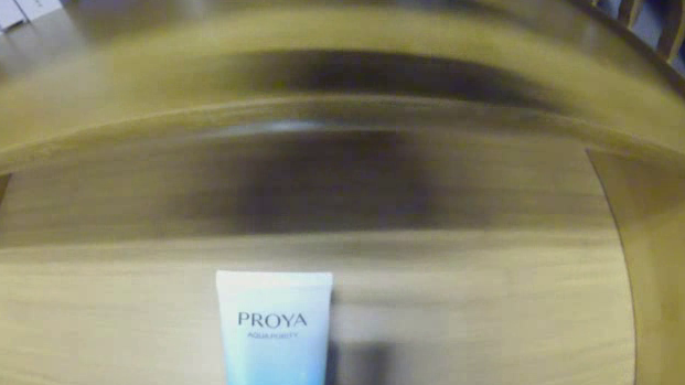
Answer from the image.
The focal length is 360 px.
Along the viewing direction, how far away is the spot at (329, 218)? [centimetres]
=> The distance from the camera to the spot at (329, 218) is 19.9 centimeters.
depth from camera for the spot at (288, 314)
[centimetres]
=> The distance between the camera and the spot at (288, 314) comes out to 11.0 centimeters.
At what distance from the camera does the tube @ (273, 381) appear? [centimetres]
=> Relative to the camera, the tube @ (273, 381) sits at a depth of 10.3 centimeters.
What is the direct line distance between the tube @ (273, 381) and the spot at (57, 220)? [centimetres]
=> As the crow flies, the tube @ (273, 381) to the spot at (57, 220) is 20.0 centimeters.
Compute the depth of the spot at (359, 339) in camera coordinates. [centimetres]
=> The camera sees the spot at (359, 339) at a depth of 16.3 centimeters.
which one is more distant the spot at (297, 127) or the spot at (2, 302)
=> Between the spot at (2, 302) and the spot at (297, 127), the one that lies farther from the camera is the spot at (2, 302).
